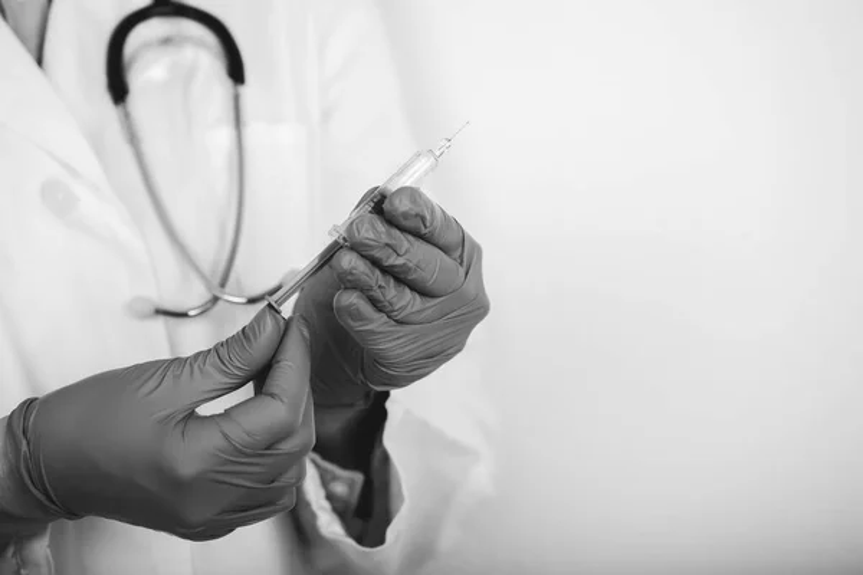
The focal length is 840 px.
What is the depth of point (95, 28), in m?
0.495
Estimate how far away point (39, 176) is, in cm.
46.6
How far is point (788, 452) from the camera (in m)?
0.598
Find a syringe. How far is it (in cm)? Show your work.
Position in the image: (361, 209)
Edges: (271, 305), (469, 122)
Size in the image = √((469 - 271)² + (305 - 122)²) = 270 px
Real size ≈ 13.5 cm
Depth = focal length × real size / size in the image = 840 × 13.5 / 270 = 42.0 cm
